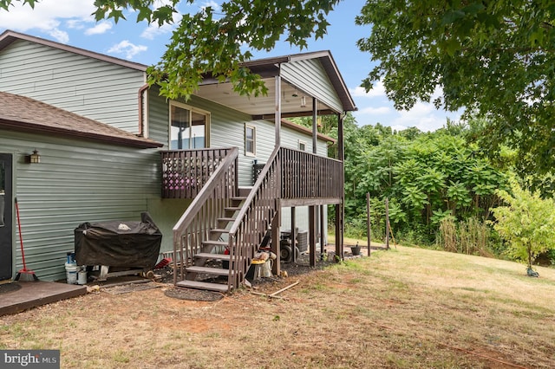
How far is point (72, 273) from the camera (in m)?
7.383
